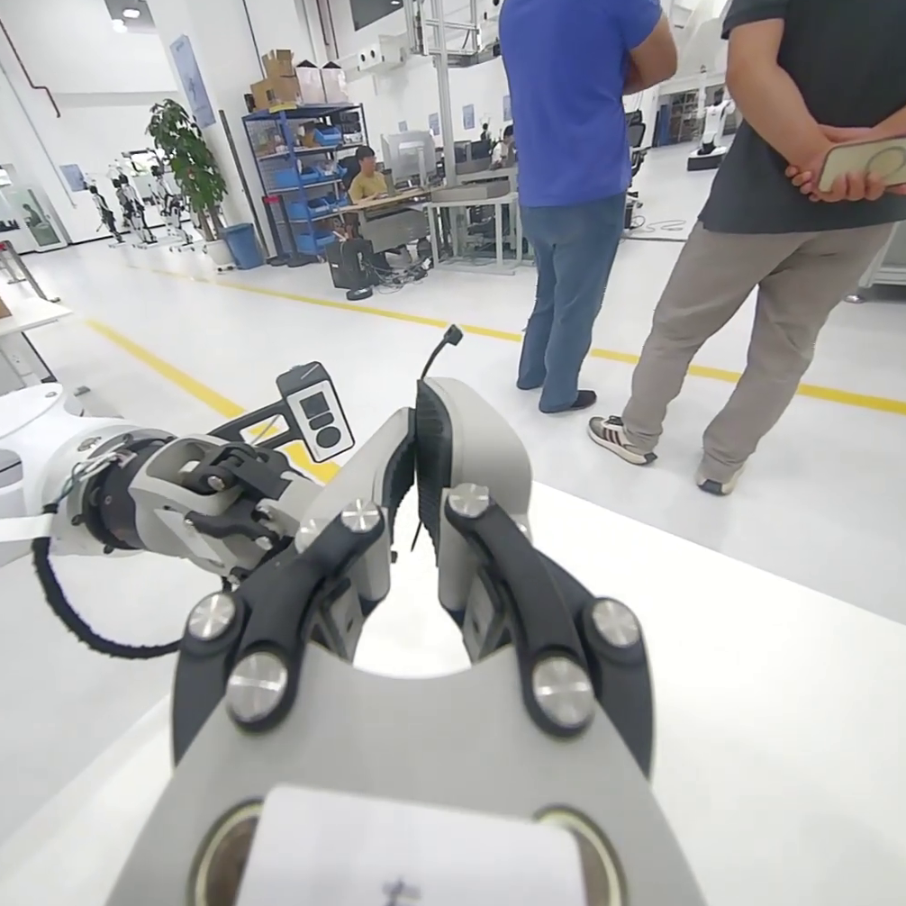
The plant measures 0.5 m across.
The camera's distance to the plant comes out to 4.5 m.
